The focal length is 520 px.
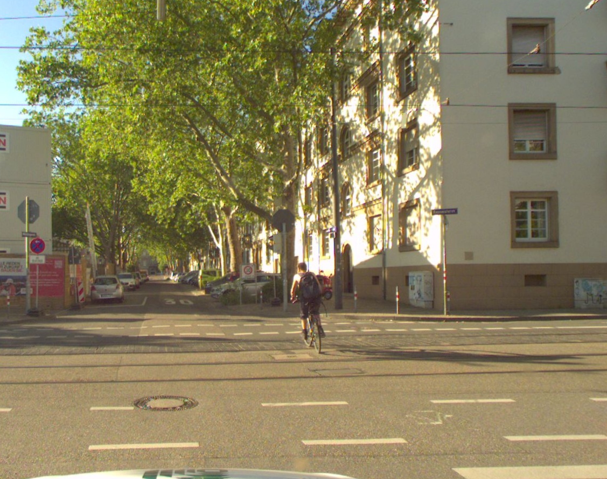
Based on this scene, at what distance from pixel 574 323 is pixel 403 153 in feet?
31.3

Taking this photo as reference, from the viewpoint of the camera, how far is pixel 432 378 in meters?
8.01

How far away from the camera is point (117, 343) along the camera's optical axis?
1128cm

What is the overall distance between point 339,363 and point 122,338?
5.91 metres

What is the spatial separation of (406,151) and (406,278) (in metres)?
5.30

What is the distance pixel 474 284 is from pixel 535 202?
713cm

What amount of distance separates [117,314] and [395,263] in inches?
479

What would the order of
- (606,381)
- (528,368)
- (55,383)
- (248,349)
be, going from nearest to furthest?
(55,383)
(606,381)
(528,368)
(248,349)

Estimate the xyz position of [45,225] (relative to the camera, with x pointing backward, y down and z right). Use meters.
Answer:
(-23.88, -0.74, -12.87)

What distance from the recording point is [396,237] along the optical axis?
24.3 m

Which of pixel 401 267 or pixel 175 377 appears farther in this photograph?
pixel 401 267

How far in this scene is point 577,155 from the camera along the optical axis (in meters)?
22.3

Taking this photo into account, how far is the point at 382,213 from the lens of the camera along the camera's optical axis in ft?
84.9

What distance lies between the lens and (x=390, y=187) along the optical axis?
81.5ft

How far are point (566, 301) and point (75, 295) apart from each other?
19606 millimetres

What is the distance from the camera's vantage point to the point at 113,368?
8.16 metres

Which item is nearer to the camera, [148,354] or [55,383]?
[55,383]

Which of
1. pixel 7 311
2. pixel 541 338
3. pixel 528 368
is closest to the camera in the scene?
pixel 528 368

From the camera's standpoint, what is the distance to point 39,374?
287 inches

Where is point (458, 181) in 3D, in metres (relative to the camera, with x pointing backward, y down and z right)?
(-20.96, -2.03, 5.21)

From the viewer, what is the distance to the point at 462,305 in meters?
20.6

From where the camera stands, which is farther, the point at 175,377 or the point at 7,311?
the point at 7,311

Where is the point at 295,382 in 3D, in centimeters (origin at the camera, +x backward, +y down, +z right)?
(-735, 196, -18)
